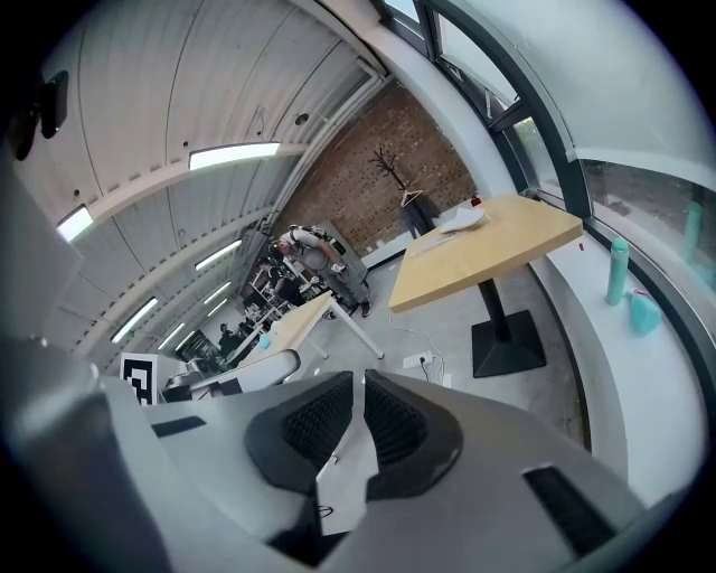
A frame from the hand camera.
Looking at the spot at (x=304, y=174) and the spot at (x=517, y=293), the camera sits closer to the spot at (x=517, y=293).
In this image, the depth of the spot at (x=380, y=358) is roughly 143 cm.
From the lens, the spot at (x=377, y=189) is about 277 cm away.
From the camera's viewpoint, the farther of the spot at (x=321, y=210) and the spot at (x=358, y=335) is the spot at (x=321, y=210).
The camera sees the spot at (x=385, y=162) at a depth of 224 cm.
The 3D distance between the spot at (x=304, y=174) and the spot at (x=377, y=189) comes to 155 cm.
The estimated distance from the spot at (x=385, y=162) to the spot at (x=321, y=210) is 176 cm.
